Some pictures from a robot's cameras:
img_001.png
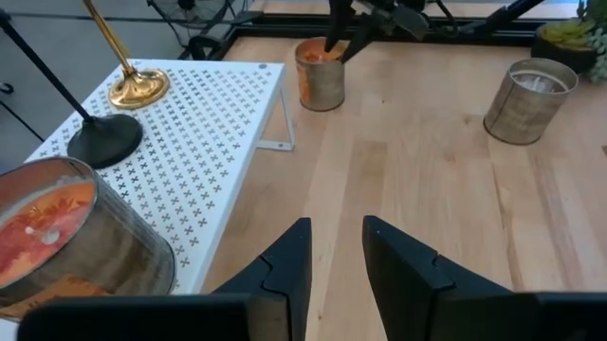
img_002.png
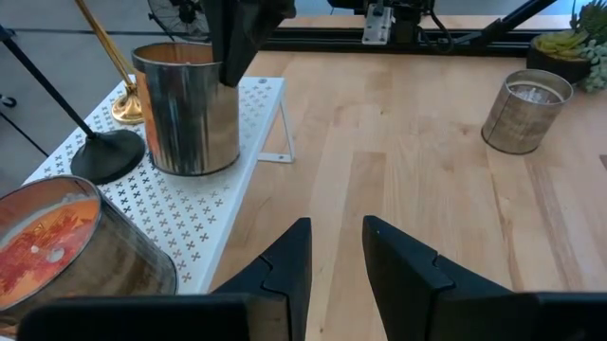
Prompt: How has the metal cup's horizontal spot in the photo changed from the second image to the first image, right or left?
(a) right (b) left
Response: (a) right

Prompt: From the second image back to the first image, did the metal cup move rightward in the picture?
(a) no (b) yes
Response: (b) yes

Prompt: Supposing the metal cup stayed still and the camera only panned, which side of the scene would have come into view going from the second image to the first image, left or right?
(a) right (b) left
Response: (b) left

